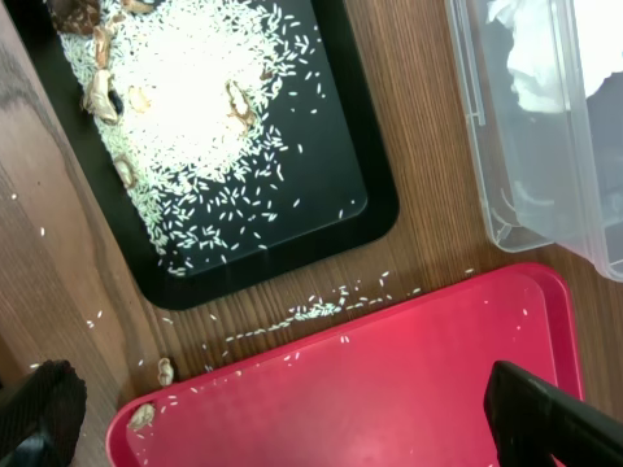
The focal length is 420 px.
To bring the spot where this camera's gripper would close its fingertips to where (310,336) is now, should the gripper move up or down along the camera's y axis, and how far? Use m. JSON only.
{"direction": "down", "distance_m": 0.052}

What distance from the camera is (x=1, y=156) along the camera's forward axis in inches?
10.97

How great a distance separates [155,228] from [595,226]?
285 millimetres

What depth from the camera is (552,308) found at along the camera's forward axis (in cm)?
38.1

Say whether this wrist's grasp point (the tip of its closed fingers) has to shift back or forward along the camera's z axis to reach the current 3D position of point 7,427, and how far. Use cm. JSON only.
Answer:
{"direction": "back", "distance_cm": 2.7}

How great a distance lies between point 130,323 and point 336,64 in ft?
0.82

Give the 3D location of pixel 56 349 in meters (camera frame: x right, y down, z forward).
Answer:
(-0.203, 0.092, 0.320)

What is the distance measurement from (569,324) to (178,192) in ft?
1.14

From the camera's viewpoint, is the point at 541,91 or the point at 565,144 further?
the point at 541,91

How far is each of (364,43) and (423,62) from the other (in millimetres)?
47

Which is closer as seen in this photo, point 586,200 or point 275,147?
point 586,200

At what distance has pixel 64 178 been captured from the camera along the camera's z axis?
0.29m

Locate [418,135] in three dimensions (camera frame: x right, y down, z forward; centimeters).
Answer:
(8.1, -7.5, 32.7)

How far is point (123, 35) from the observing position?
27.3 centimetres

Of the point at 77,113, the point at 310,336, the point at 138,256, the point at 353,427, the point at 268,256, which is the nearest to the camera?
the point at 77,113

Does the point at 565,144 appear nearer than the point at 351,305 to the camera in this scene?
Yes

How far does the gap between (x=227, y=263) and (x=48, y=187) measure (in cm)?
14.0

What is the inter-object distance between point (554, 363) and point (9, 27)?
20.13 inches

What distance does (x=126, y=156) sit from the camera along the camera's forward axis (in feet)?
0.95

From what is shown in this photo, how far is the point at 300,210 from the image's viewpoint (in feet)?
1.06

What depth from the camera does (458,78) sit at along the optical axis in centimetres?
32.1

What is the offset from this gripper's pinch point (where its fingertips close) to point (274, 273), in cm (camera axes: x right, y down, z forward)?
(-2.1, -0.4, 22.0)

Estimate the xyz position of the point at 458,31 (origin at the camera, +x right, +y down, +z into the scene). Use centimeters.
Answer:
(10.6, -14.6, 31.1)

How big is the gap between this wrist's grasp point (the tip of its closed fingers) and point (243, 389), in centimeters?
28.3

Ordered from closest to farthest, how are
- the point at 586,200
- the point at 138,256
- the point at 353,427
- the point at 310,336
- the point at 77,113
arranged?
the point at 586,200 → the point at 77,113 → the point at 138,256 → the point at 310,336 → the point at 353,427

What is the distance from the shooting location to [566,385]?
402mm

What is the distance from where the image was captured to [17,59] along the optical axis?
266 millimetres
